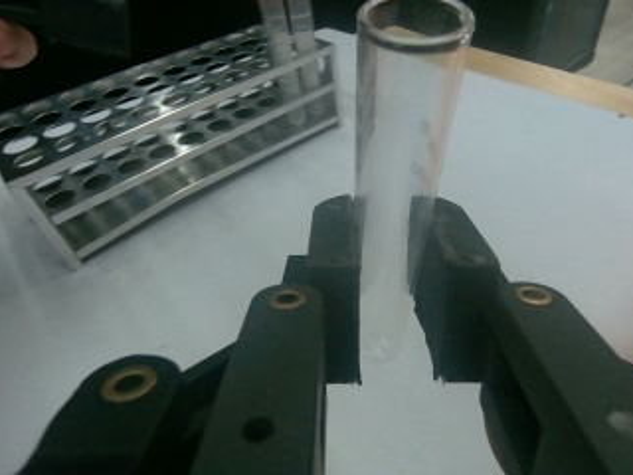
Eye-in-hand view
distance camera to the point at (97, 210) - 31 cm.
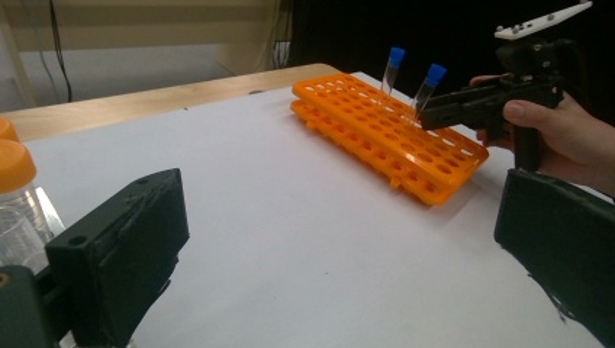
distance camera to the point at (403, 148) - 36 cm.
